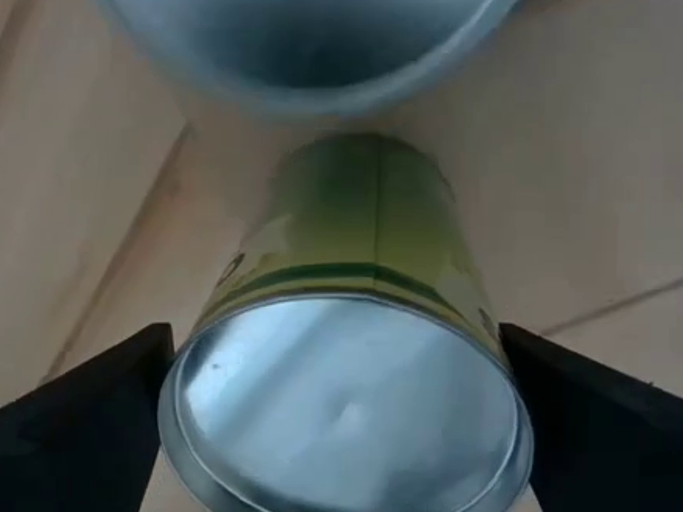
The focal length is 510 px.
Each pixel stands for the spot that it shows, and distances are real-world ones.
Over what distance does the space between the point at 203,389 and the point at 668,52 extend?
18.2 centimetres

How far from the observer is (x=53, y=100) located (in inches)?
7.44

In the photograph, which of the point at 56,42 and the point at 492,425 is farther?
the point at 56,42

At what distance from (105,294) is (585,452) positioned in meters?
0.202

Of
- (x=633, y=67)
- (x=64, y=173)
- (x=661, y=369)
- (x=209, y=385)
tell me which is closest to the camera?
(x=209, y=385)

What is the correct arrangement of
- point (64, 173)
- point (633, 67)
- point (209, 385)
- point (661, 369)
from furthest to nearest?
point (661, 369)
point (64, 173)
point (633, 67)
point (209, 385)

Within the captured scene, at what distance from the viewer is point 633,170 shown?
0.190 m

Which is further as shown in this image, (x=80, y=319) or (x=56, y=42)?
(x=80, y=319)

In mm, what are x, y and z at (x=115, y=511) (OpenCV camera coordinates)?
(-35, 39, 73)

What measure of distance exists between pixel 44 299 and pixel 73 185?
0.057 meters

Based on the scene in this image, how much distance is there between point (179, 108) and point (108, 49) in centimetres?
3.4

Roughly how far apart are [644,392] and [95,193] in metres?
0.200

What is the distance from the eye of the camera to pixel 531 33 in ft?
0.549

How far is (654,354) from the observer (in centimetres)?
22.3

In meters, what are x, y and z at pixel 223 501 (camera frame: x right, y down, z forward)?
(-0.023, 0.048, 0.095)

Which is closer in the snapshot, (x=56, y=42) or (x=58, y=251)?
(x=56, y=42)

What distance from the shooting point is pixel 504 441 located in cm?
9.1

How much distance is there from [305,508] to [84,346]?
0.174 m

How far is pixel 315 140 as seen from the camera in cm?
17.7

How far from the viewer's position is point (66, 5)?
178mm

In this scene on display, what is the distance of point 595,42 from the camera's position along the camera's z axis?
171 millimetres

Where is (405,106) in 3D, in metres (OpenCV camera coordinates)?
(0.021, -0.050, 0.172)

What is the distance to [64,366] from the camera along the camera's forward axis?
0.757ft
